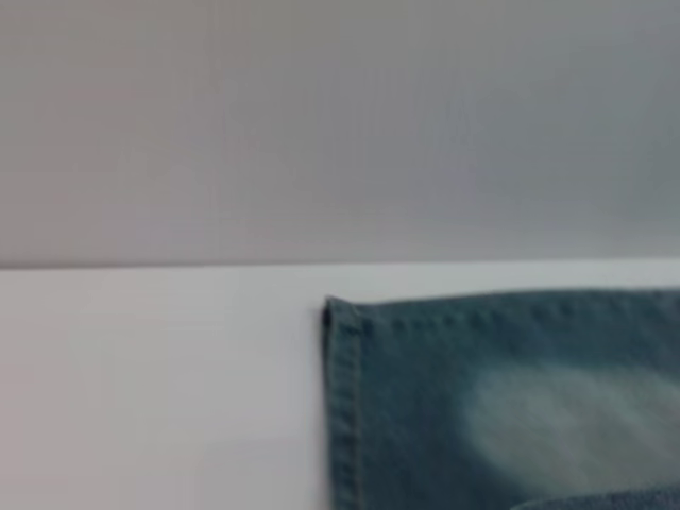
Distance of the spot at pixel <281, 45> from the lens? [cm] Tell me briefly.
37.8 cm.

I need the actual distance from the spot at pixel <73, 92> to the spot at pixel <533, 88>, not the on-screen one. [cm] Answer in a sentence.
That's roughly 28.3 cm.

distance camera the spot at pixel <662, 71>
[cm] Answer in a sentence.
The spot at pixel <662, 71> sits about 42.0 cm away.

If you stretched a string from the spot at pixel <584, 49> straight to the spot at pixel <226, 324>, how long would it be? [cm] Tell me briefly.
~28.8 cm

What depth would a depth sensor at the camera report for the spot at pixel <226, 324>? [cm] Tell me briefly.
Close to 43.7 cm.

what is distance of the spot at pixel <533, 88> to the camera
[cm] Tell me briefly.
About 41.6 cm.

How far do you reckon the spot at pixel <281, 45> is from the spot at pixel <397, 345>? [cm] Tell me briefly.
Straight line: 20.2 cm.

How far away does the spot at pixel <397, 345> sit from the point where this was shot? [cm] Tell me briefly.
42.7 cm, roughly.

